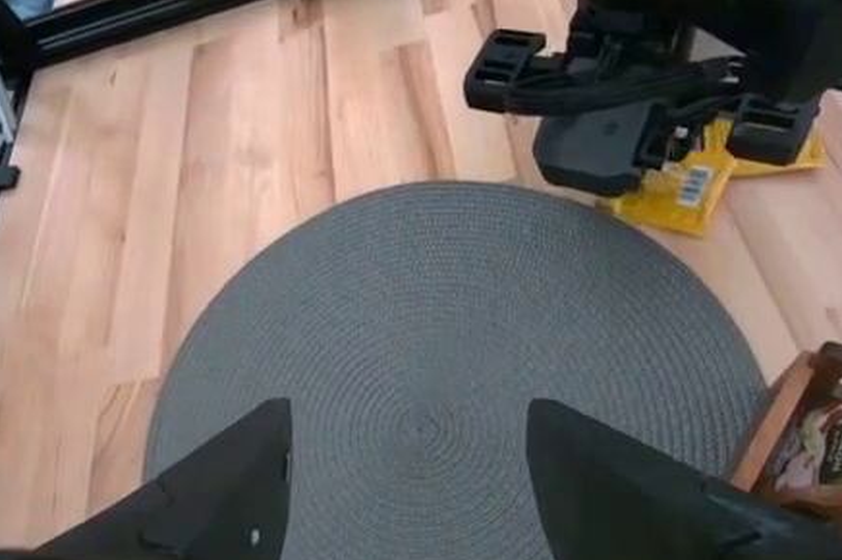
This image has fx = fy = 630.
> Pulling the tray at pixel (777,423) toward the side edge of the photo it's closest to: right or left?
right
> To hold on to the part of the tray at pixel (777,423) with a single half-width crop, which side should I cut away, right or left?
left
